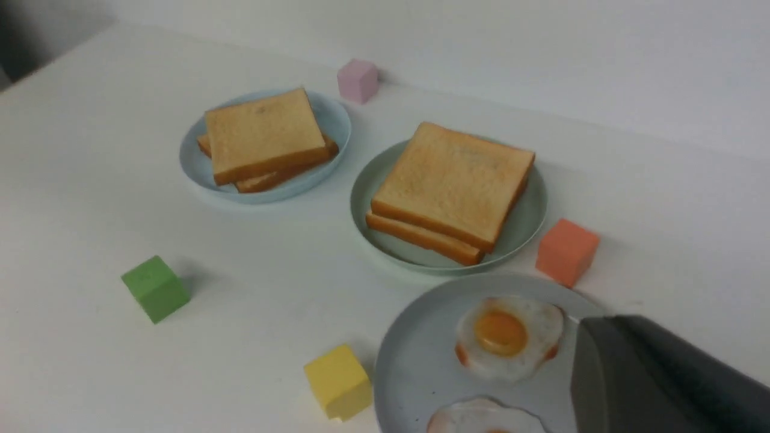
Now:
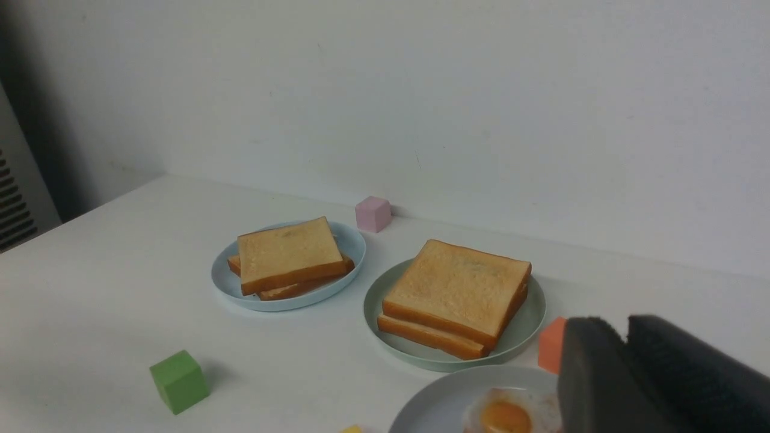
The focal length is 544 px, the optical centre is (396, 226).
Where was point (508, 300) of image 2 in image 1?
[508, 199]
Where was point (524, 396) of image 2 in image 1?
[521, 306]
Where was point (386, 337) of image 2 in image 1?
[375, 236]
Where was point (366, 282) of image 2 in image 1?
[352, 170]
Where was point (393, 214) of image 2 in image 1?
[380, 79]
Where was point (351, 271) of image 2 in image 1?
[335, 157]
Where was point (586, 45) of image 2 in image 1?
out of view
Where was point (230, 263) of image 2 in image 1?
[199, 144]
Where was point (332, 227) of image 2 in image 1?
[312, 100]
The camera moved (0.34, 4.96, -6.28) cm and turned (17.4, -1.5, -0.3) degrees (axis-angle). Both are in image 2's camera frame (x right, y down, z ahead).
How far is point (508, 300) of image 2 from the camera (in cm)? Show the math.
Match in image 1: (508, 199)
Lens distortion: small
With the camera's turn undone = (508, 199) rotated by (-17.4, 1.5, 0.3) degrees = (527, 368)
Parallax in y = 368 − 300 = 68 px
Pixels from centre = 368 − 226 = 142 px
Depth = (focal length × move down − pixels from centre × move ahead) ÷ parallax = (544 × 4.96 − 142 × (-6.28)) ÷ 68 = (2698.24 − (-891.76)) ÷ 68 = 3590 ÷ 68 = 52.8 cm
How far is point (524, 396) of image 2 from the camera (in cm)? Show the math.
Match in image 1: (521, 306)
Lens distortion: small
With the camera's turn undone = (521, 306) rotated by (-17.4, 1.5, 0.3) degrees = (548, 491)
Parallax in y = 491 − 396 = 95 px
Pixels from centre = 491 − 226 = 265 px
Depth = (focal length × move down − pixels from centre × move ahead) ÷ parallax = (544 × 4.96 − 265 × (-6.28)) ÷ 95 = (2698.24 − (-1664.2)) ÷ 95 = 4362.44 ÷ 95 = 45.9 cm
